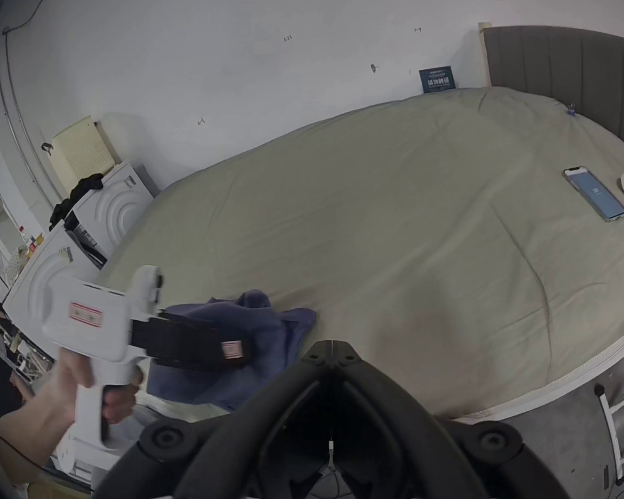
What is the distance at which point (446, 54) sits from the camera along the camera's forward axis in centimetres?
74.3

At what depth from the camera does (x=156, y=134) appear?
1.20m

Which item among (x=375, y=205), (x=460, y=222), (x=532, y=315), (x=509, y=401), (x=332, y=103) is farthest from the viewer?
(x=332, y=103)

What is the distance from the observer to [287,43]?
2.714 ft

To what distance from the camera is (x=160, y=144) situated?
124.4 centimetres

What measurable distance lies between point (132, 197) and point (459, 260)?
168.1 centimetres

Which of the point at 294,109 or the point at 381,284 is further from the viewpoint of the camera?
the point at 294,109

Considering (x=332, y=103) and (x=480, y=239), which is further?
(x=332, y=103)

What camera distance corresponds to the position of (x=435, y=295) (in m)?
0.24

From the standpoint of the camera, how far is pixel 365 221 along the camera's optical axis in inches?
14.70

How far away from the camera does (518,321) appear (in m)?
0.17

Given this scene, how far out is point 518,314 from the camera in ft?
0.58

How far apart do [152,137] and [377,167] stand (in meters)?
1.50

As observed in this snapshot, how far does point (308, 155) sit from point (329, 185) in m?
0.25

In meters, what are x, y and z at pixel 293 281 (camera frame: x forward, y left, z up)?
(0.343, 0.028, -0.047)

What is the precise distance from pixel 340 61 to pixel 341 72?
0.06 m

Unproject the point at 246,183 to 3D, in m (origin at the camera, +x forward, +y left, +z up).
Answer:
(0.717, 0.210, 0.209)

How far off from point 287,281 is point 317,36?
1.12 m

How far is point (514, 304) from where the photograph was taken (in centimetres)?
18.5

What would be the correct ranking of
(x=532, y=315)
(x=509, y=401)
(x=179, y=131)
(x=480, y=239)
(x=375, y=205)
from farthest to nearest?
1. (x=179, y=131)
2. (x=375, y=205)
3. (x=480, y=239)
4. (x=532, y=315)
5. (x=509, y=401)

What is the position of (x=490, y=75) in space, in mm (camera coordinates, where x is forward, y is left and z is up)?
(676, -815, 814)

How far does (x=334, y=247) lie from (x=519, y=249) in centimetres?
26.5

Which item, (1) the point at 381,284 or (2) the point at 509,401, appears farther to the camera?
(1) the point at 381,284
